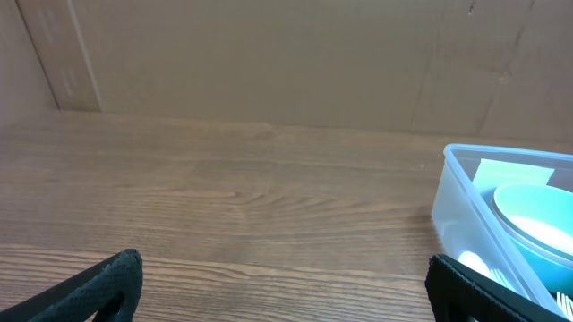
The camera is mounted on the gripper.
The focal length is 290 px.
Left/right offset of the container at pixel <472, 233> with respect to the end effector in cm? -> Right by 16.6 cm.
I need the approach-axis distance from the fingertips to the container at pixel <472, 233>. [cm] -> 13.4 cm.
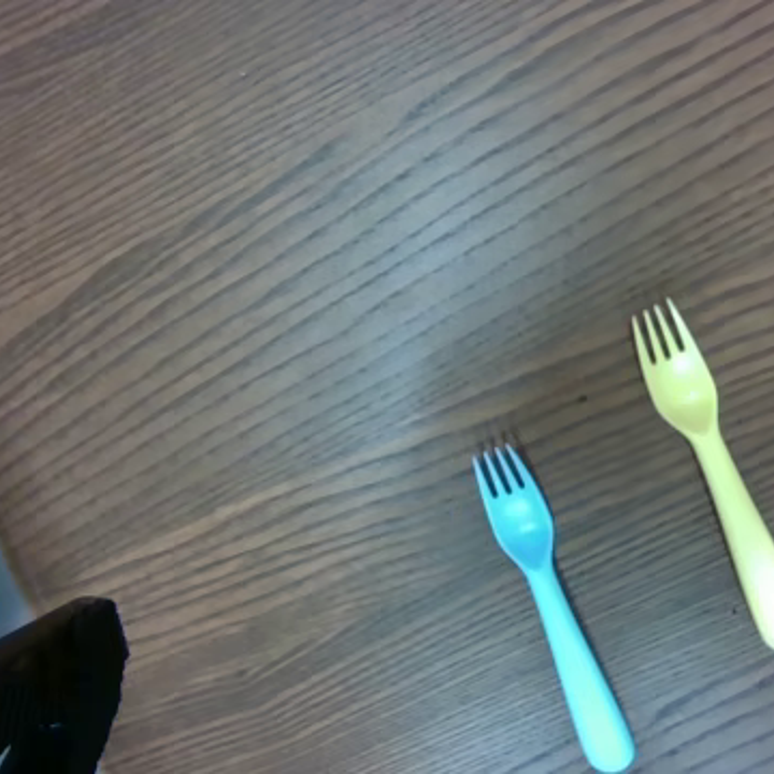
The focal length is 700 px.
Left/right offset of the fork at pixel <514, 502> with respect to the end effector in cm? -> Right by 2.9 cm.
I need the approach-axis distance from the fingertips to the fork at pixel <514, 502>. [cm] -> 17.6 cm.
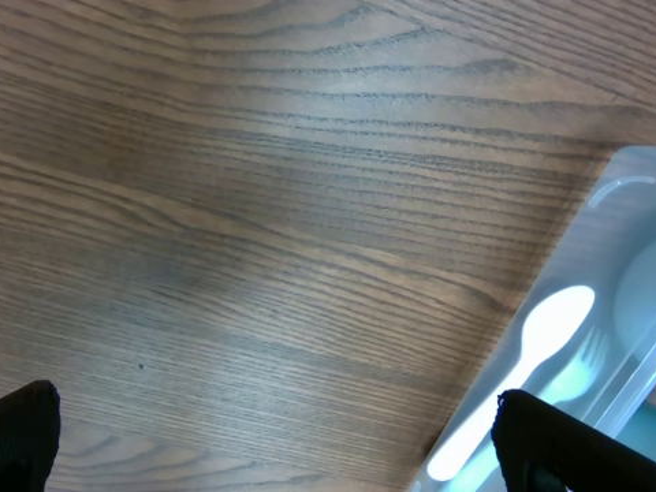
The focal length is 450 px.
Left/right offset of the container at pixel <653, 190> with respect to the end effector in cm? -> Right by 21.9 cm.
I need the approach-axis distance from the fingertips to the white spoon at pixel <556, 316>. [cm] -> 15.2 cm.
